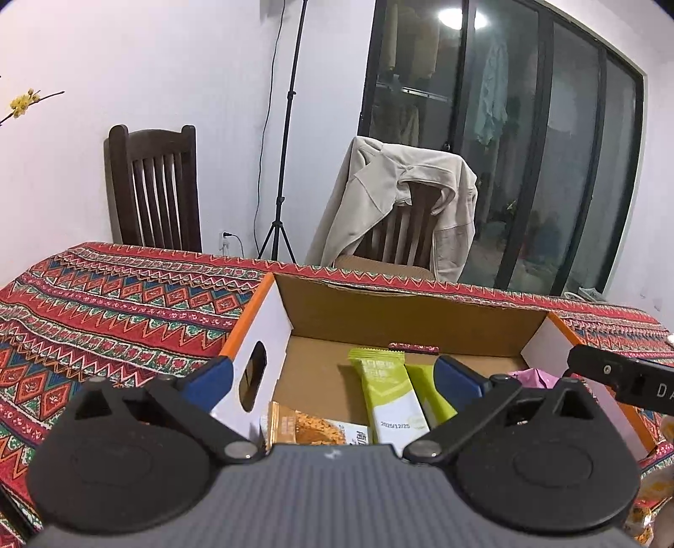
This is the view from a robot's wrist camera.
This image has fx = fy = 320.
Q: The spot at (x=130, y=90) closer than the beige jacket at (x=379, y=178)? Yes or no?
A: yes
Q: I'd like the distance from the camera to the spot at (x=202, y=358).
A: roughly 28.0 centimetres
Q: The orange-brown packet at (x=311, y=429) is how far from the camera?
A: roughly 18.1 centimetres
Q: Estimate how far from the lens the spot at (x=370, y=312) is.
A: roughly 32.3 centimetres
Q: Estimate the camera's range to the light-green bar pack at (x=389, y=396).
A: roughly 24.0 centimetres
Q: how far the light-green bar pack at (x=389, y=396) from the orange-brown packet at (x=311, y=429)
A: roughly 8.3 centimetres
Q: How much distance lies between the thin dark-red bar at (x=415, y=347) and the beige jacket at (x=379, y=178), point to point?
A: roughly 85.6 centimetres
